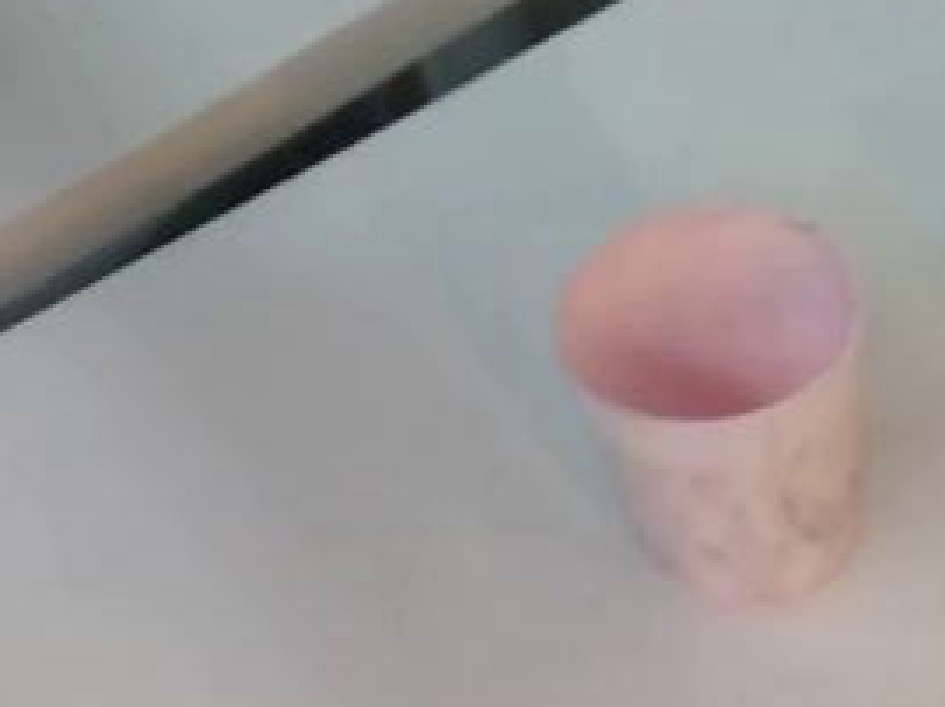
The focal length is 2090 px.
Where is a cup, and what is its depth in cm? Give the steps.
Position in the image: (708, 327)
Opposite edges: (710, 208), (710, 600)
Size in pixels = 600 - 208 = 392 px
True size ≈ 10.5 cm
Depth = focal length × true size / size in pixels = 2090 × 10.5 / 392 = 56.0 cm
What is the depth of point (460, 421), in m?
0.63
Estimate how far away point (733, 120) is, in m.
0.72
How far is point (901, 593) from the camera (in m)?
0.56
